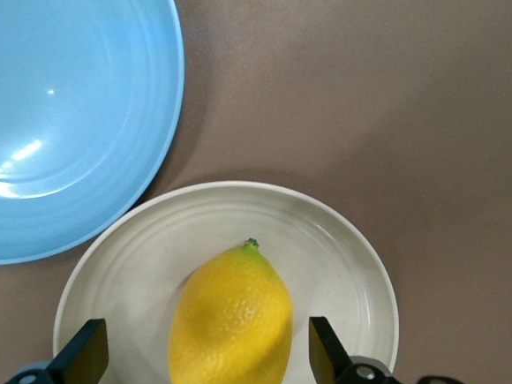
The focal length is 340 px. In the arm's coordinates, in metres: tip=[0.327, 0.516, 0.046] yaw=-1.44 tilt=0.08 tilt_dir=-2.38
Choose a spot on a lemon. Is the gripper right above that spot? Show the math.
Lemon: pixel (231, 330)
Where the gripper would land: (209, 322)
Gap right in the image ≈ 0.010 m
Gap up in the image ≈ 0.003 m
Image right, in the arm's axes = (cos(yaw), sin(yaw)) = (cos(-1.44), sin(-1.44)) = (0.130, -0.991)
Image up, in the arm's axes = (-sin(yaw), cos(yaw)) = (0.991, 0.130)
Move = gap right × image right + gap up × image up = 0.010 × (0.130, -0.991) + 0.003 × (0.991, 0.130) = (0.004, -0.010) m
New position = tip + move = (0.327, 0.516) + (0.004, -0.010) = (0.331, 0.506) m
Length of the move = √(0.004² + (-0.010)²) = 0.011 m
Lined up (within 0.02 m)? 0.011 < 0.02, so yes
